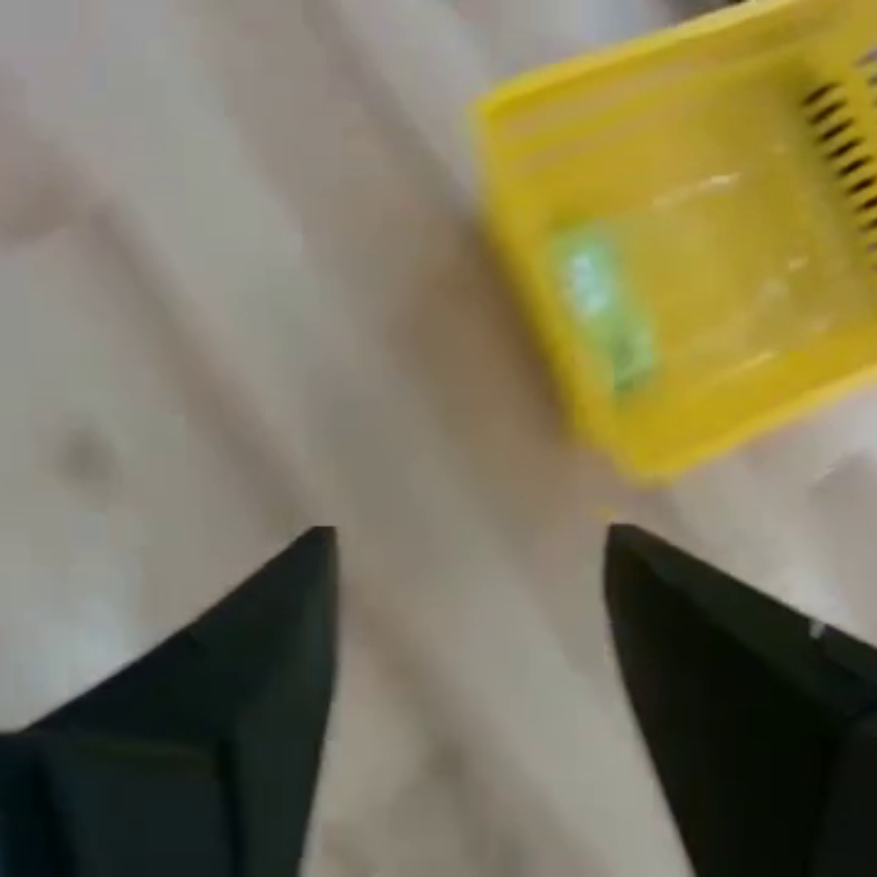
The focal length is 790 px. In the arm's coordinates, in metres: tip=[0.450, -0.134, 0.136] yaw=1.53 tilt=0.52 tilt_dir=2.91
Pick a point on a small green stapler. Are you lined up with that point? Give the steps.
Small green stapler: at (600, 308)
Going straight down, the gripper lands at: (401, 563)
Gap right in the picture ≈ 0.062 m
Gap up in the picture ≈ 0.082 m
Picture right, in the arm's axes = (cos(yaw), sin(yaw)) = (cos(1.53), sin(1.53)) = (0.041, 0.999)
Picture up, in the arm's axes = (-sin(yaw), cos(yaw)) = (-0.999, 0.041)
Move = gap right × picture right + gap up × picture up = 0.062 × (0.041, 0.999) + 0.082 × (-0.999, 0.041) = (-0.079, 0.065) m
Goal = tip + move = (0.450, -0.134) + (-0.079, 0.065) = (0.371, -0.069) m
Distance to move = √((-0.079)² + 0.065²) = 0.102 m
Lined up (within 0.02 m)? 0.102 ≥ 0.02, so no
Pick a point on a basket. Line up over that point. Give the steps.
Basket: at (773, 232)
Going straight down, the gripper lands at: (401, 563)
Gap right in the picture ≈ 0.127 m
Gap up in the picture ≈ 0.114 m
Picture right, in the arm's axes = (cos(yaw), sin(yaw)) = (cos(1.53), sin(1.53)) = (0.041, 0.999)
Picture up, in the arm's axes = (-sin(yaw), cos(yaw)) = (-0.999, 0.041)
Move = gap right × picture right + gap up × picture up = 0.127 × (0.041, 0.999) + 0.114 × (-0.999, 0.041) = (-0.109, 0.132) m
Goal = tip + move = (0.450, -0.134) + (-0.109, 0.132) = (0.341, -0.002) m
Distance to move = √((-0.109)² + 0.132²) = 0.171 m
Lined up already (within 0.02 m)? 0.171 ≥ 0.02, so no
